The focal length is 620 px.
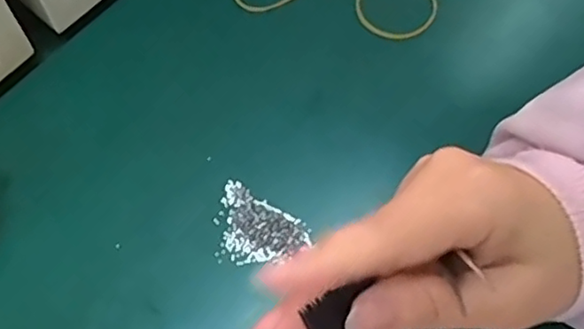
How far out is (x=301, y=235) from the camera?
30.2 cm

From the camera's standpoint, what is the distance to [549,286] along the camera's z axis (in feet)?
0.693

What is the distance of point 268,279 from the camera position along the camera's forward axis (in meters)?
0.185

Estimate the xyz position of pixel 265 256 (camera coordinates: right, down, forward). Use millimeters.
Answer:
(-14, 42, 298)

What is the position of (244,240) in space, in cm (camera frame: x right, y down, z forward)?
(-2.4, 3.5, 30.0)

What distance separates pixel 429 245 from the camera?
0.628ft

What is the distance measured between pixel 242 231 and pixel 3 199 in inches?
4.76

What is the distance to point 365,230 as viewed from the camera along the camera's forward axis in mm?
186

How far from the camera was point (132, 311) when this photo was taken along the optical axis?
11.25 inches

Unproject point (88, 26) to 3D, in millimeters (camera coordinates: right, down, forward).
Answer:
(-117, -79, 340)

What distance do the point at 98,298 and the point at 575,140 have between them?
0.210m

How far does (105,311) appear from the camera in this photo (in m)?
0.285

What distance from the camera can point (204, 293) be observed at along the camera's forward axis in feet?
0.951

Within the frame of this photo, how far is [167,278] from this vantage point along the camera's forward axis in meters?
0.292

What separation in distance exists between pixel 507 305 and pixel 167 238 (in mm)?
158
